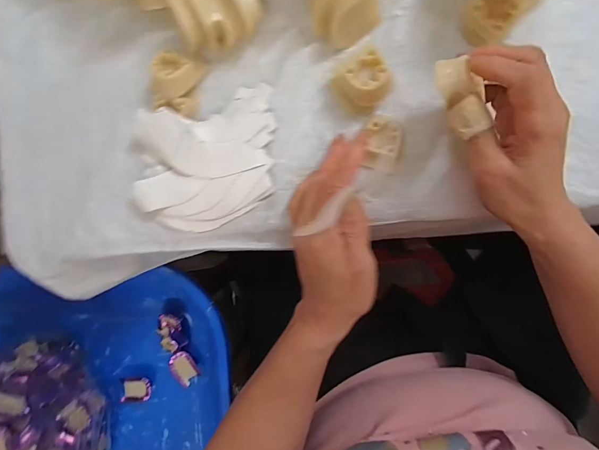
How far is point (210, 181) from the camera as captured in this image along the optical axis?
0.32 meters

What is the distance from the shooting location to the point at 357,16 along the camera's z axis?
0.29m

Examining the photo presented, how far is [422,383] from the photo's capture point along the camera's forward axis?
33.2cm

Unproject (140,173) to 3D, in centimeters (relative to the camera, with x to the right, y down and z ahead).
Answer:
(-14.5, -4.7, 32.6)

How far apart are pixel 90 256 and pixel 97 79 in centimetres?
17.0

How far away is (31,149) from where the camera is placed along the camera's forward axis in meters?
0.33

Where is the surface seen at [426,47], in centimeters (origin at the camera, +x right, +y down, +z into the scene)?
(10.9, -15.3, 30.7)

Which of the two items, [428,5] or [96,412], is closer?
[428,5]

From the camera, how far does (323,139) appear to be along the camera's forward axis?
31.0 cm

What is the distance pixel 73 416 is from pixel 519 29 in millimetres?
685

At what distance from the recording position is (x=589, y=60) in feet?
0.95

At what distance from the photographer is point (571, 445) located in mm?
239

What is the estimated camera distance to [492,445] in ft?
0.75

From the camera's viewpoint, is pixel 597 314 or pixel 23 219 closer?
pixel 597 314

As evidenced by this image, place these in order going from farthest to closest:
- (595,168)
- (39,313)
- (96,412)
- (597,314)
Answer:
(39,313) → (96,412) → (595,168) → (597,314)

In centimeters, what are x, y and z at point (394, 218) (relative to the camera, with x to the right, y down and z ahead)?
(8.3, -0.6, 31.4)

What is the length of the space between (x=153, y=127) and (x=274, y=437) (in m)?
0.28

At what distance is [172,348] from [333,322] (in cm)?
40.7

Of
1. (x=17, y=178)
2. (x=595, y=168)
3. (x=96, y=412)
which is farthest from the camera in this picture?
(x=96, y=412)

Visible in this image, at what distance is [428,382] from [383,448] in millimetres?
108

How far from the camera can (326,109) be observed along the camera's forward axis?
1.023 ft

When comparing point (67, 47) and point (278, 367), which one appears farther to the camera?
point (67, 47)

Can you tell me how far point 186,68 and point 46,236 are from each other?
20.5 cm
